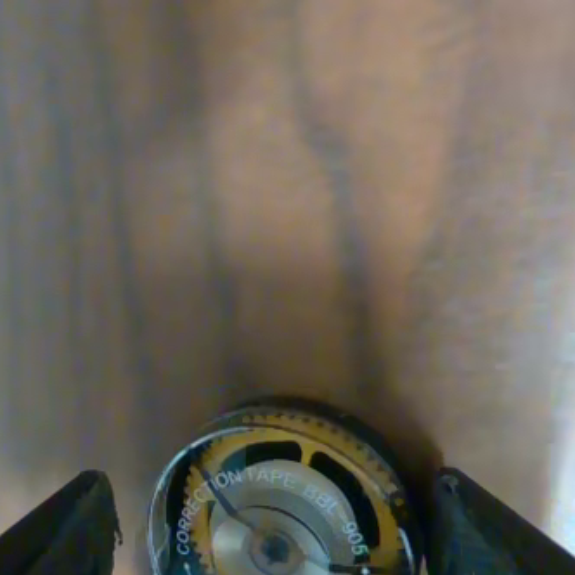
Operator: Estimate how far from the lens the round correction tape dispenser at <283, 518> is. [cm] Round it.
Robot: 9 centimeters.
